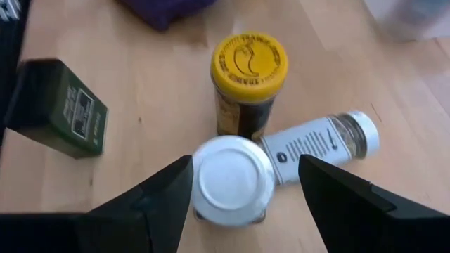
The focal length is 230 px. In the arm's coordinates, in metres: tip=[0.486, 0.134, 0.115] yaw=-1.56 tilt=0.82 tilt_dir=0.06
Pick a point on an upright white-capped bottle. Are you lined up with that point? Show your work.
Upright white-capped bottle: pixel (232, 178)
Where the gripper would land if lowered vertically: (246, 168)
Offset right in the image ≈ -0.007 m
Offset up in the image ≈ -0.005 m
Image right, in the arm's axes = (cos(yaw), sin(yaw)) = (cos(-1.56), sin(-1.56)) = (0.011, -1.000)
Image up, in the arm's axes = (-sin(yaw), cos(yaw)) = (1.000, 0.011)
Move = offset right · image right + offset up · image up = -0.007 · (0.011, -1.000) + (-0.005) · (1.000, 0.011) = (-0.005, 0.007) m
Goal = tip + move = (0.486, 0.134) + (-0.005, 0.007) = (0.481, 0.141) m
Distance to move = √((-0.005)² + 0.007²) = 0.009 m
Lined up (within 0.02 m)? 0.009 < 0.02, so yes
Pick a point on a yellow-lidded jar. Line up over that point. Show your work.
Yellow-lidded jar: pixel (250, 77)
Where the gripper would land if lowered vertically: (246, 168)
Offset right in the image ≈ 0.005 m
Offset up in the image ≈ 0.055 m
Image right, in the arm's axes = (cos(yaw), sin(yaw)) = (cos(-1.56), sin(-1.56)) = (0.011, -1.000)
Image up, in the arm's axes = (-sin(yaw), cos(yaw)) = (1.000, 0.011)
Move = offset right · image right + offset up · image up = 0.005 · (0.011, -1.000) + 0.055 · (1.000, 0.011) = (0.055, -0.004) m
Goal = tip + move = (0.486, 0.134) + (0.055, -0.004) = (0.541, 0.130) m
Distance to move = √(0.055² + (-0.004)²) = 0.055 m
Lined up already (within 0.02 m)? 0.055 ≥ 0.02, so no
